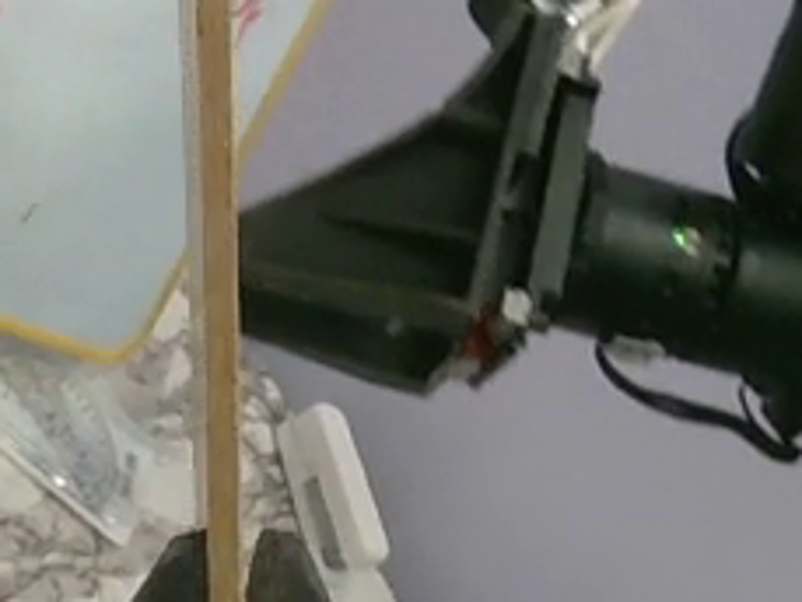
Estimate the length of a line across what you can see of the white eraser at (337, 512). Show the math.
True size ≈ 10.2 cm
Opposite edges: (301, 410), (357, 569)
Size in pixels = √((357 - 301)² + (569 - 410)²) = 169 px
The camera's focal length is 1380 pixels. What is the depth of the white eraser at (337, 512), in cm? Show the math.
Depth = focal length × true size / size in pixels = 1380 × 10.2 / 169 = 83.3 cm
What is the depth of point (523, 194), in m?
0.41
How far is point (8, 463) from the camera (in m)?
0.64
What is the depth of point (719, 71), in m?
0.76
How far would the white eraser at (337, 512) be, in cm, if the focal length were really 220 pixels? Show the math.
Depth = focal length × true size / size in pixels = 220 × 10.2 / 169 = 13.3 cm
